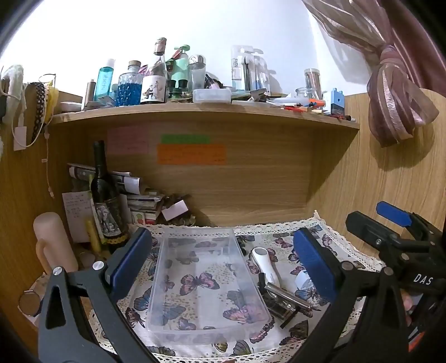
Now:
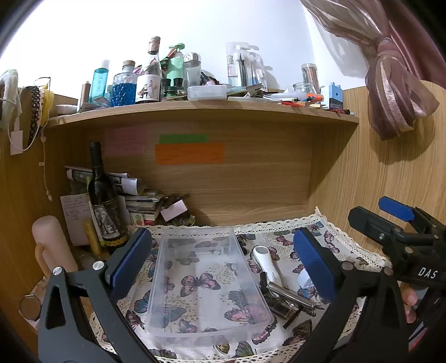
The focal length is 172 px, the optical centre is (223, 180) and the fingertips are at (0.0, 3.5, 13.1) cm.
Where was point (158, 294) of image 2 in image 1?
[158, 292]
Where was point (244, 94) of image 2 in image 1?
[248, 98]
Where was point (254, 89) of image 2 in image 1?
[258, 94]
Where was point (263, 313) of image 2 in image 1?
[261, 313]
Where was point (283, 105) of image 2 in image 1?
[285, 110]
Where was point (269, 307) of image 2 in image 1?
[267, 307]
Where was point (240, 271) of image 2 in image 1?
[239, 271]
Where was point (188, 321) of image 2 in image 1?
[188, 319]
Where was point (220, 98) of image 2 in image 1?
[224, 102]
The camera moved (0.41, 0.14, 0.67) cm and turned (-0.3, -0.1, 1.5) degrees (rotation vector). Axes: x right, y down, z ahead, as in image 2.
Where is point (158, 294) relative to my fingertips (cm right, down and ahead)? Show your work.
In image 1: (158, 292)
Lens distortion: too large to triangulate
Depth by eye ≈ 23.7 cm
Right of the camera ≈ -11.4 cm
Down from the camera ≈ 20.0 cm
Offset = (right, down, depth) - fingertips = (-11.4, 20.0, 23.7) - (0.0, 3.5, 13.1) = (-11.4, 16.5, 10.6) cm
Would closing now pinch that exact spot? no
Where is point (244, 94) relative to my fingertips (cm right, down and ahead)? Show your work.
In image 1: (248, 98)
Lens distortion: small
Without the rotation = (248, 98) rotated by (0.3, 0.1, -1.5) degrees = (246, 96)
Parallax in x = 246 - 244 = 2 px, too small to triangulate
Depth by eye ≈ 29.9 cm
Right of the camera ≈ 4.1 cm
Down from the camera ≈ -16.5 cm
Offset = (right, down, depth) - fingertips = (4.1, -16.5, 29.9) - (0.0, 3.5, 13.1) = (4.1, -20.0, 16.8) cm
Would closing now pinch that exact spot? no
